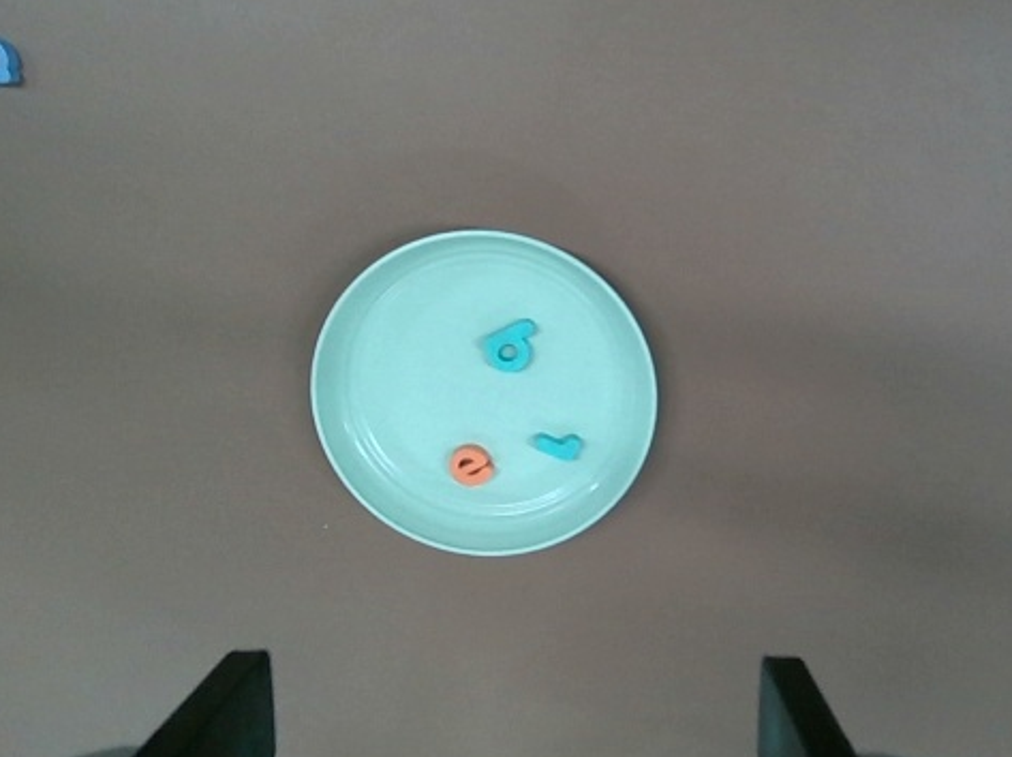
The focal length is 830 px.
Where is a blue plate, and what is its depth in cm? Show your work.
Pixel: (480, 338)
Opposite edges: (311, 393), (655, 393)
Apparent size = 655 − 311 = 344 px
Physical size ≈ 19.8 cm
Depth = focal length × physical size / apparent size = 830 × 19.8 / 344 = 47.8 cm
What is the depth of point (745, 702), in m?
0.563
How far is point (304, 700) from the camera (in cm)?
57.8
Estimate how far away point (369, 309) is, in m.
0.470
